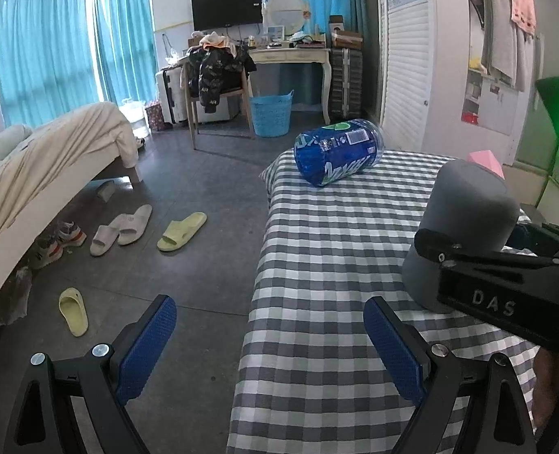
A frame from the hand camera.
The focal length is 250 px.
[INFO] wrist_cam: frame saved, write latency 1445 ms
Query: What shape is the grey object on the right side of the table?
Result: It is roughly cylindrical, with rounded edges.
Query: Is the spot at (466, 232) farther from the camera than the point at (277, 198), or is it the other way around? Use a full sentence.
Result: Comparing the point at (277, 198) and the spot at (466, 232), the more distant object is the point at (277, 198).
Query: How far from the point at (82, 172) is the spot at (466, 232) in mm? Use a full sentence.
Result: A string stretched from the spot at (466, 232) to the point at (82, 172) would measure 1376 millimeters.
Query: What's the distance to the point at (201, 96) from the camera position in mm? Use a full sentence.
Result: The estimated depth of the point at (201, 96) from the camera is 1381 millimeters.
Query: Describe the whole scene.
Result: A gripper is in the foreground of a lived-in room, beside a table with a black and white checked cloth that holds a blue can lying on its side and a grey object. On the left there is a bed, with slippers and shoes on the dark floor nearby. Blue curtains, a desk, a chair with clothes on it and a blue bin are in the background.
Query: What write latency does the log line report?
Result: The log line reports a write latency of 1445 ms.
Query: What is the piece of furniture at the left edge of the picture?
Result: It is a bed with a light beige cover.
